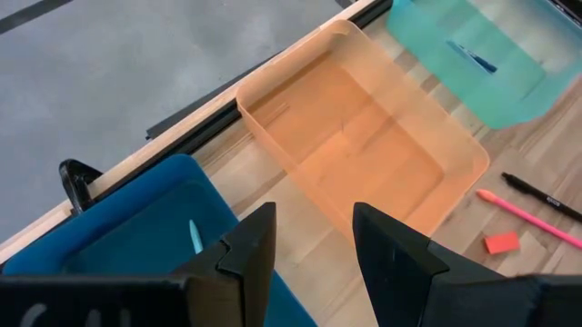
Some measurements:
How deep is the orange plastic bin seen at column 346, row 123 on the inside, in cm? 5.8
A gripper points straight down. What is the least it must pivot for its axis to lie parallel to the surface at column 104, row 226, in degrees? 6
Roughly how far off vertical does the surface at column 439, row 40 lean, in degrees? 0
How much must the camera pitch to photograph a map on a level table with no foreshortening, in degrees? 18
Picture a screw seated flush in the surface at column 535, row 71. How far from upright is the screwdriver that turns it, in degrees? 0
